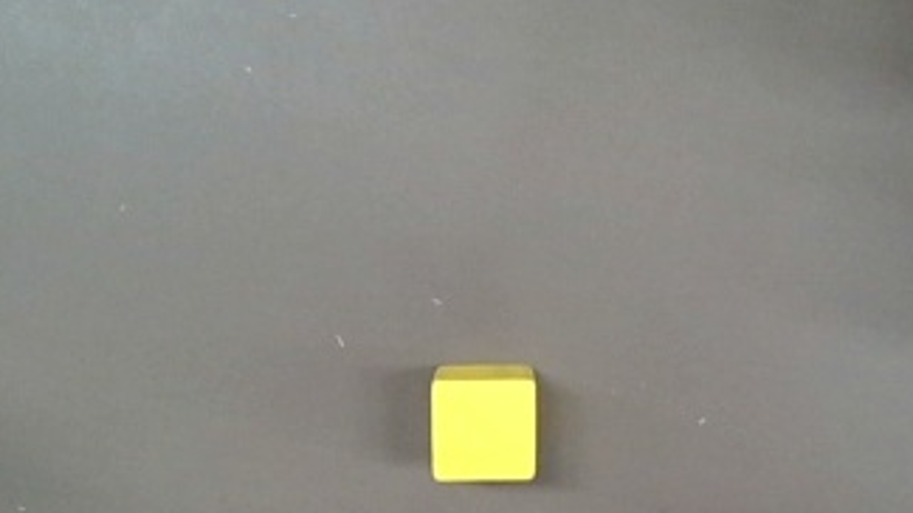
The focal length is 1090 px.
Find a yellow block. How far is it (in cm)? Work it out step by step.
Location: (486, 421)
Opposite edges: (484, 365), (484, 483)
Size in the image = 483 - 365 = 118 px
Actual size ≈ 5.7 cm
Depth = focal length × actual size / size in the image = 1090 × 5.7 / 118 = 52.7 cm
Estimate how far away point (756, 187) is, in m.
0.553
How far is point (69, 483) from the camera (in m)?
0.576
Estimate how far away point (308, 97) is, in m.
0.546
